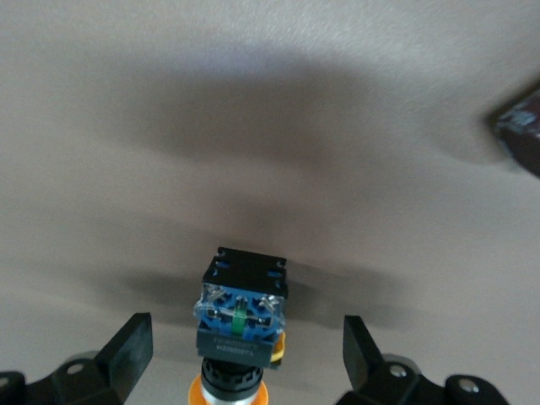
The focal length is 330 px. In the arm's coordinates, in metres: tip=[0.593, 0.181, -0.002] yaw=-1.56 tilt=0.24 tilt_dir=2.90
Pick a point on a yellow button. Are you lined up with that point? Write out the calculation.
Yellow button: at (240, 324)
Going straight down, the gripper lands at: (250, 322)
Offset right in the image ≈ -0.001 m
Offset up in the image ≈ 0.020 m
Image right, in the arm's axes = (cos(yaw), sin(yaw)) = (cos(-1.56), sin(-1.56)) = (0.011, -1.000)
Image up, in the arm's axes = (-sin(yaw), cos(yaw)) = (1.000, 0.011)
Move = offset right × image right + offset up × image up = -0.001 × (0.011, -1.000) + 0.020 × (1.000, 0.011) = (0.020, 0.001) m
Goal = tip + move = (0.593, 0.181) + (0.020, 0.001) = (0.613, 0.182) m
Length of the move = √(0.020² + 0.001²) = 0.02002 m
Lined up (within 0.02 m)? 0.02002 ≥ 0.02, so no
